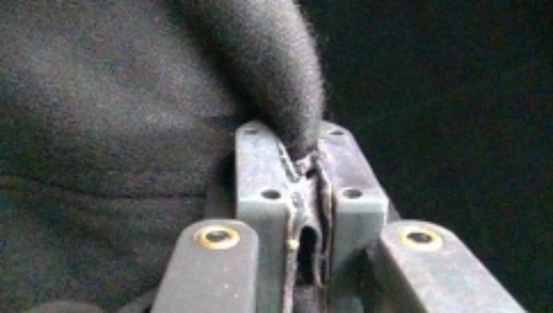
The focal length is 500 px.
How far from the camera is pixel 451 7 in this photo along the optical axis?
101.6cm

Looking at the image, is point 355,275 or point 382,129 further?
point 382,129

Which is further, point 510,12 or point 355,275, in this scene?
point 510,12

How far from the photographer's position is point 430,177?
113.2cm

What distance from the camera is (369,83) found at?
1144mm

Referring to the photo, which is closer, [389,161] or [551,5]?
[551,5]

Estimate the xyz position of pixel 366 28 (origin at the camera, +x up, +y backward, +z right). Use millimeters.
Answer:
(288, -1117, 201)

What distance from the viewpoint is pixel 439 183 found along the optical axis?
1125 mm

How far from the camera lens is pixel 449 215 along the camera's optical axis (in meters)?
1.135

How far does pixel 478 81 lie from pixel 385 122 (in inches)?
8.58

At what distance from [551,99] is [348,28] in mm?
437

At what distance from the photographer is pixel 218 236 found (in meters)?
0.078

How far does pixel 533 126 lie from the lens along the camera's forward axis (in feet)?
3.270

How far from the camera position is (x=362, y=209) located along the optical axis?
3.29 inches

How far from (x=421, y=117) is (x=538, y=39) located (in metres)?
0.270

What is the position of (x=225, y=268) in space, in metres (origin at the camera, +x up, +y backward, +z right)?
(-0.015, -0.069, -0.007)

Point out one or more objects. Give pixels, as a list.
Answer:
- black cloth cap (26, 103)

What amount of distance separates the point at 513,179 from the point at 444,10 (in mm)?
374
